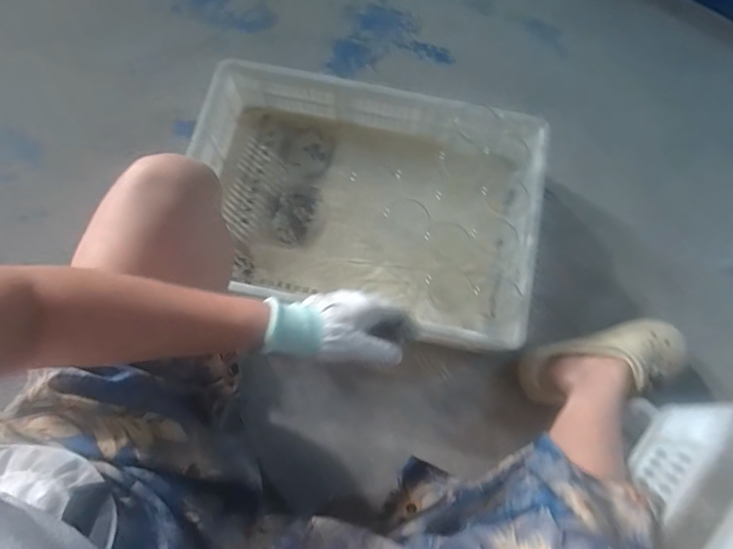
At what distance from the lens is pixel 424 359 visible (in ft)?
2.631

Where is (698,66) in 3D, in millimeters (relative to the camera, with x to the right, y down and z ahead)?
(745, -467, 1029)

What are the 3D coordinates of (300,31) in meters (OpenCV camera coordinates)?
(-0.145, -0.529, 1.000)

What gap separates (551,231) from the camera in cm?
89.6

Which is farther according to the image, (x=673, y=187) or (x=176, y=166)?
(x=673, y=187)

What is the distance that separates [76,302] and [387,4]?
0.981 m

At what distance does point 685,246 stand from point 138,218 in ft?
3.039

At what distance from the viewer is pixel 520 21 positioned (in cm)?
102.9

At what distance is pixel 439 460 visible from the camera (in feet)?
2.494

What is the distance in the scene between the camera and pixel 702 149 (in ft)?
3.319

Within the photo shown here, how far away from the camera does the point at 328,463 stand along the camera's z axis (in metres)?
0.764

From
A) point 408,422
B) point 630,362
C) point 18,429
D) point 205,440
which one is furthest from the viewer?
point 408,422

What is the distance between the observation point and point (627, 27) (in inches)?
40.80

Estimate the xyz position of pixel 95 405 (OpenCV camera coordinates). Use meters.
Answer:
(-0.255, 0.123, 0.431)

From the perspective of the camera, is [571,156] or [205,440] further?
[571,156]

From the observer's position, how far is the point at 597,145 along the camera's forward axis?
1040 mm

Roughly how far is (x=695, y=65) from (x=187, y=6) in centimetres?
112.7

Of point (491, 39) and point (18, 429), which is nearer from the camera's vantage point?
point (18, 429)

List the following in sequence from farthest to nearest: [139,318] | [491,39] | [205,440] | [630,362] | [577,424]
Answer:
[491,39], [630,362], [577,424], [205,440], [139,318]

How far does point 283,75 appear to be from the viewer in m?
0.828

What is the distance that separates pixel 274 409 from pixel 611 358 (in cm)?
54.8

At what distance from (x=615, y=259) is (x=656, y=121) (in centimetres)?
38.2

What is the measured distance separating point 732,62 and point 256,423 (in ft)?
4.135
